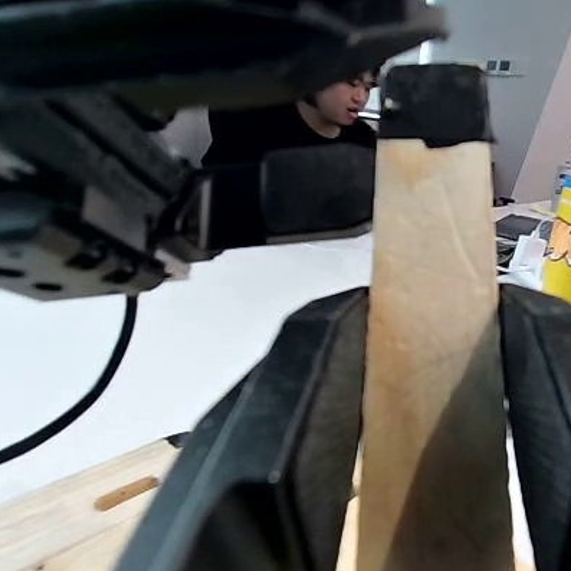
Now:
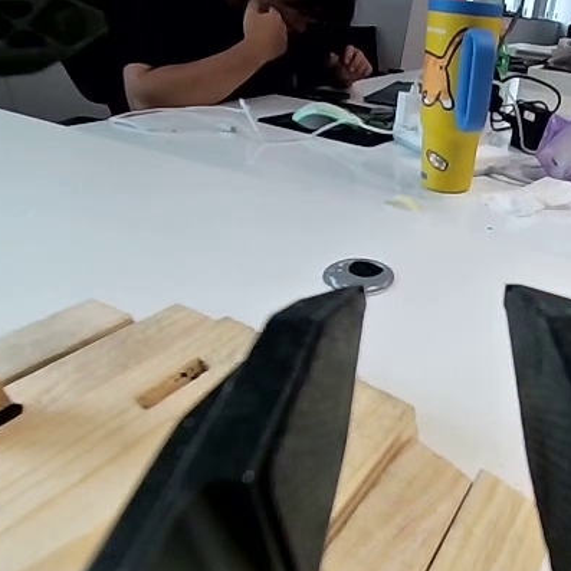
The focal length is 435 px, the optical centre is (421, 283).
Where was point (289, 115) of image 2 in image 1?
hidden
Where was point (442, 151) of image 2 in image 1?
hidden
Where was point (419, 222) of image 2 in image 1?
hidden
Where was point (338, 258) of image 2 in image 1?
hidden
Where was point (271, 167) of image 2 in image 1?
hidden
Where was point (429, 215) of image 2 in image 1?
hidden
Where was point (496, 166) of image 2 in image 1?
out of view
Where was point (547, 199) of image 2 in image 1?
out of view
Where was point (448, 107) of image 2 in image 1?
out of view
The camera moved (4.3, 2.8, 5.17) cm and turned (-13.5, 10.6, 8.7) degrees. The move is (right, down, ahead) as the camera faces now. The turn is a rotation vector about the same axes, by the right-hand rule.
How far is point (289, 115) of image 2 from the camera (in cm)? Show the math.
Same point in image 1: hidden, so can't triangulate
Depth by eye ≈ 83.8 cm
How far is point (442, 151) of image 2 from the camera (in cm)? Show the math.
Same point in image 1: hidden, so can't triangulate
Depth by eye ≈ 53.6 cm
